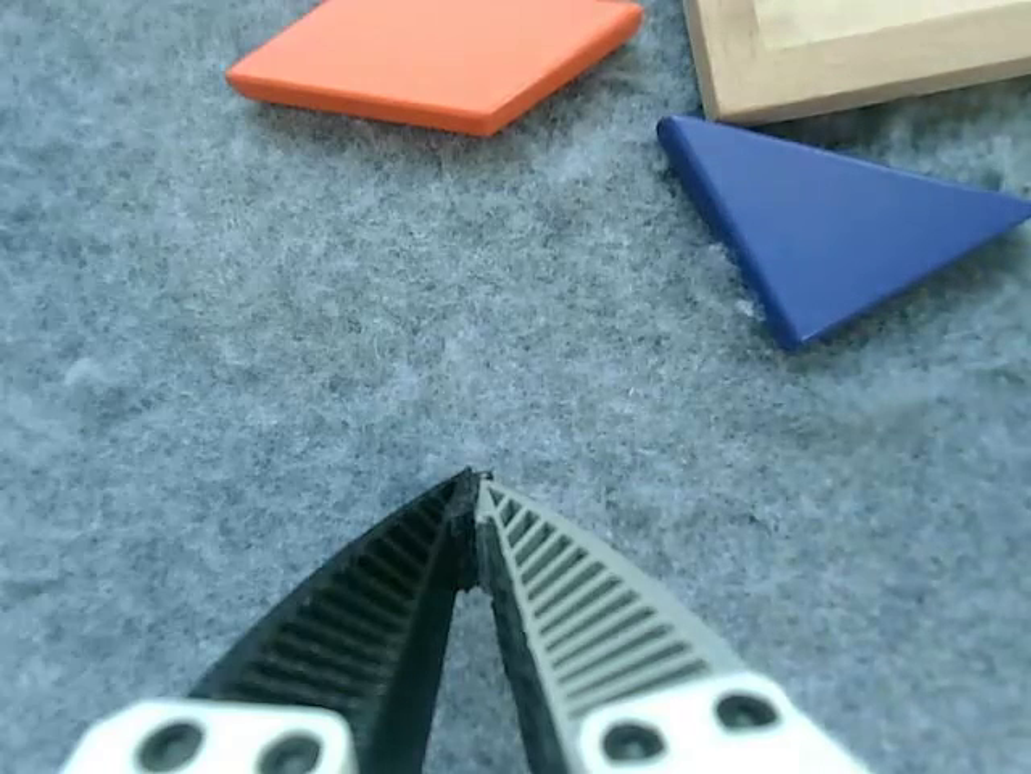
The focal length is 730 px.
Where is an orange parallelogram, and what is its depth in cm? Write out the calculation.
Pixel: (435, 58)
Opposite edges: (231, 68), (588, 68)
Size in pixels = 588 - 231 = 357 px
Real size ≈ 6.3 cm
Distance = focal length * real size / size in pixels = 730 * 6.3 / 357 = 12.9 cm
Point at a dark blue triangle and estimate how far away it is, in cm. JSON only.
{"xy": [836, 228], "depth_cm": 12.0}
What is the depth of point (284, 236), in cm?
13.6
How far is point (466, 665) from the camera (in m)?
0.130
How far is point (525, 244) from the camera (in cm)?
13.3
